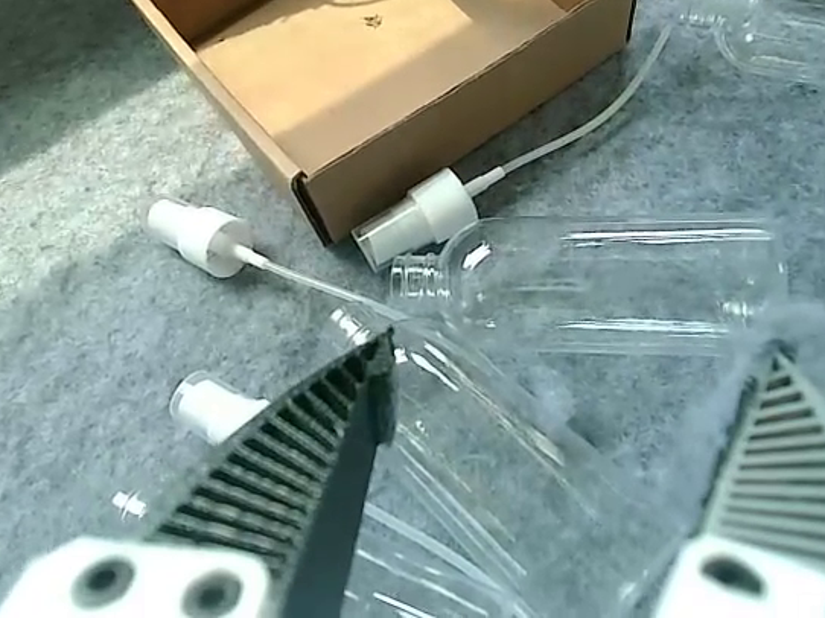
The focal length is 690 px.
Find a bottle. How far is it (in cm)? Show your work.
Pixel: (545, 283)
Edges: (390, 285), (786, 285)
Span in the image = 786 - 390 = 396 px
Physical span ≈ 12.9 cm
Distance from the camera = focal length × physical span / span in the image = 690 × 12.9 / 396 = 22.5 cm
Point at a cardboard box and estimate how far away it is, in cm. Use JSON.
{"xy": [363, 61], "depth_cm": 30.4}
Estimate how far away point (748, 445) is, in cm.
9.0
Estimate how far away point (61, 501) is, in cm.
22.3
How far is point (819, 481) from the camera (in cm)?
8.2
